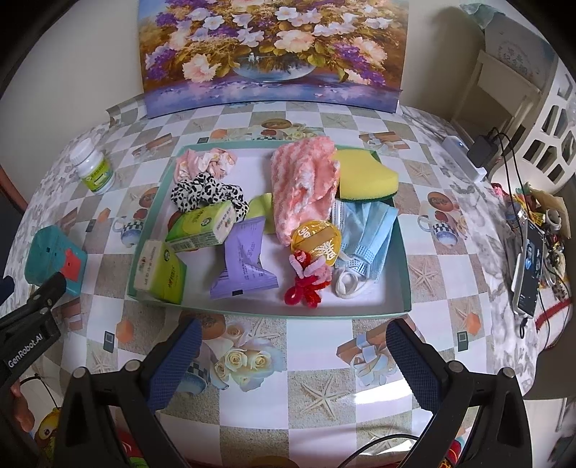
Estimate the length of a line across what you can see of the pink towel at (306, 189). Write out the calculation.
Real size: about 7.0 cm
Opposite edges: (272, 192), (336, 188)
Size in the image = sqrt((336 - 272)^2 + (192 - 188)^2) = 64 px
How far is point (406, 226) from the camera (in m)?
0.263
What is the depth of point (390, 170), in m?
0.226
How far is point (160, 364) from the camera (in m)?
0.065
